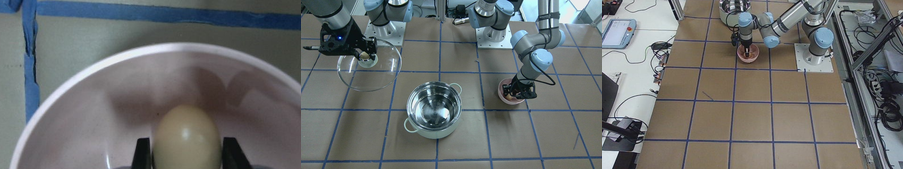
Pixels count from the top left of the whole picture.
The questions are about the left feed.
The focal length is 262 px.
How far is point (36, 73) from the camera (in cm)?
17.3
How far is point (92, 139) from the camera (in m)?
0.161
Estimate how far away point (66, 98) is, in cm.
11.1
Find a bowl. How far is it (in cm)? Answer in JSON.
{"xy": [96, 104], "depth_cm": 15.3}
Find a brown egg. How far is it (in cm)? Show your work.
Location: (186, 149)
Edge pixels: (152, 149), (221, 149)
Size in the image = 221 - 152 = 69 px
Actual size ≈ 3.8 cm
Depth = focal length · actual size / size in the image = 262 · 3.8 / 69 = 14.4 cm
